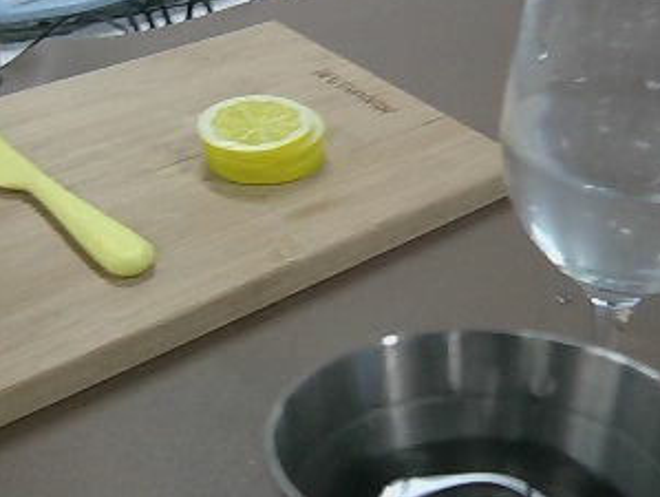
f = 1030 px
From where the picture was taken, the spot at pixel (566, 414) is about 7.5 inches away.
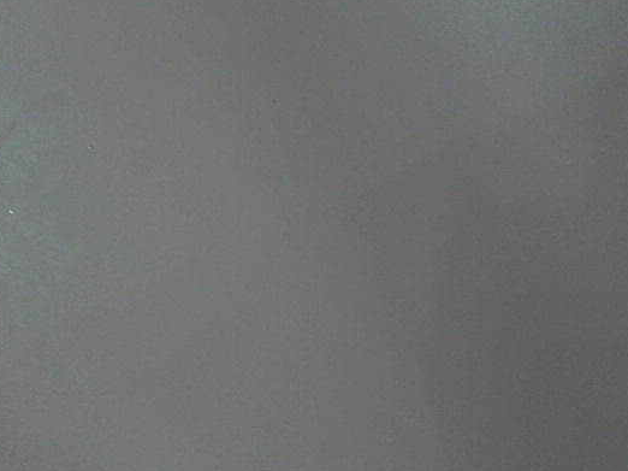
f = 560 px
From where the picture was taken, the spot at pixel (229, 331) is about 16.1 inches away.
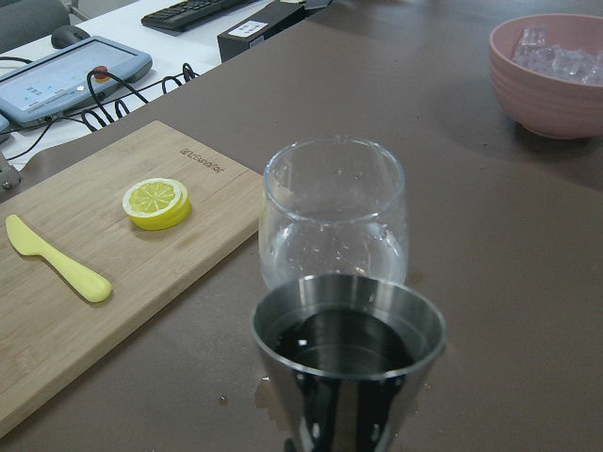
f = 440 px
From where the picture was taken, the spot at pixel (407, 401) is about 5.6 inches away.
